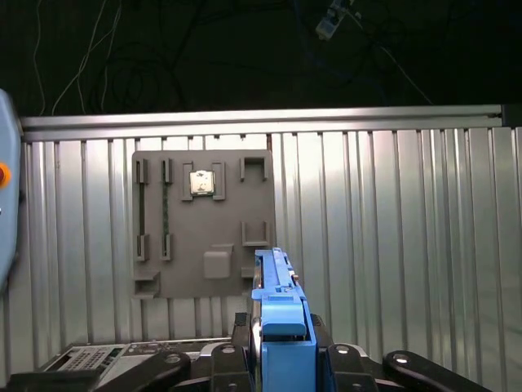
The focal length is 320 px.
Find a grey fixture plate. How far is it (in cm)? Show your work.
Location: (204, 221)
Edge pixels: (202, 150), (204, 296)
Span in pixels = sqrt((204 - 202)**2 + (296 - 150)**2) = 146 px
Real span ~ 21.7 cm
Depth = focal length * real span / span in pixels = 320 * 21.7 / 146 = 47.6 cm
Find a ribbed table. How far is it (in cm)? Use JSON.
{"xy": [391, 244], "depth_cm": 50.3}
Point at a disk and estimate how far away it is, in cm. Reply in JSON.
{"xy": [277, 297], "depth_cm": 14.0}
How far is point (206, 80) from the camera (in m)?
1.312
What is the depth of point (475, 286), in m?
0.509
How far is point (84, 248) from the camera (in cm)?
47.7
